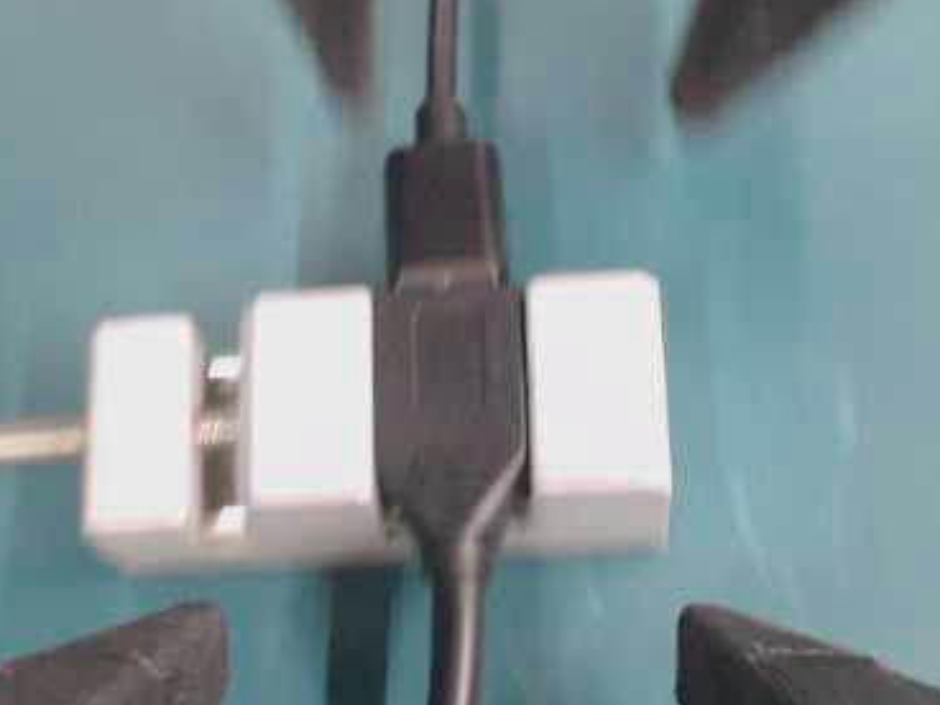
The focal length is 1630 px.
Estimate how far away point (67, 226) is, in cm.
21.1
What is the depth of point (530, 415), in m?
0.167
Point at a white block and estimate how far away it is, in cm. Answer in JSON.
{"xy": [596, 366], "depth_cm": 16.7}
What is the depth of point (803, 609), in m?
0.182
